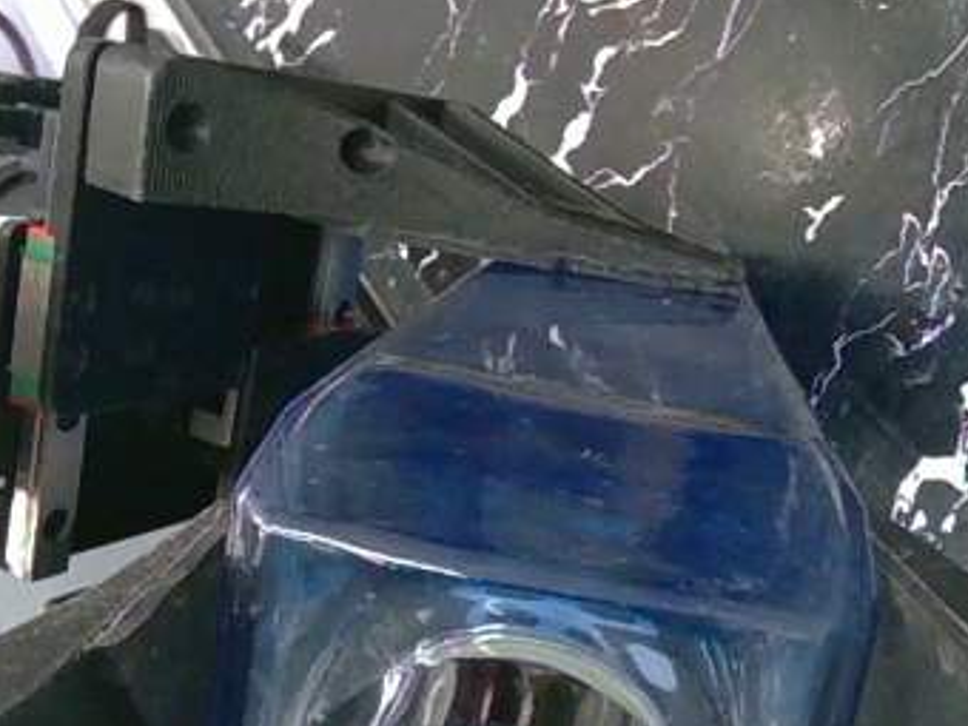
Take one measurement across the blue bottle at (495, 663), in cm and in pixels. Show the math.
Real size: about 5.5 cm
Edges: (224, 632), (854, 706)
Size in pixels = sqrt((854 - 224)^2 + (706 - 632)^2) = 634 px
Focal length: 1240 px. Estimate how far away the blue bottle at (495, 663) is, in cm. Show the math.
Depth = focal length * real size / size in pixels = 1240 * 5.5 / 634 = 10.8 cm
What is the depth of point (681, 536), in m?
0.111
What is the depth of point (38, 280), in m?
0.198
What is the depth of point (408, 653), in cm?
10.0
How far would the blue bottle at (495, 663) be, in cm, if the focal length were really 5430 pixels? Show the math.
Depth = focal length * real size / size in pixels = 5430 * 5.5 / 634 = 47.1 cm
